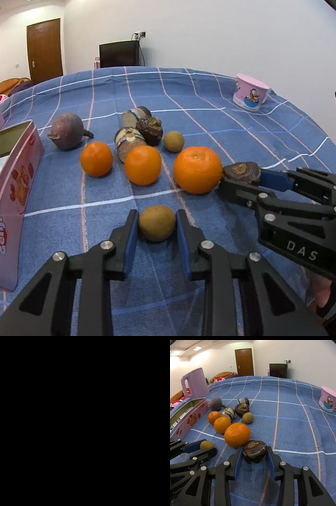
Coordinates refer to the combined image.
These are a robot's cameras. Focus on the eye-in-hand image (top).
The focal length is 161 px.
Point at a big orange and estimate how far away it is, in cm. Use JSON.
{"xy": [197, 169], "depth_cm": 13.1}
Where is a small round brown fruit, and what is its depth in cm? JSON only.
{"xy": [156, 227], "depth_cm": 10.2}
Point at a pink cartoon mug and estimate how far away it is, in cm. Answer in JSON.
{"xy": [251, 97], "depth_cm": 33.8}
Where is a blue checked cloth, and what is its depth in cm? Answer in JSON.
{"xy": [253, 131], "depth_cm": 25.0}
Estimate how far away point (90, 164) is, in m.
0.144
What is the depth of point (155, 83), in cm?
37.1
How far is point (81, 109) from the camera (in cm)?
28.9
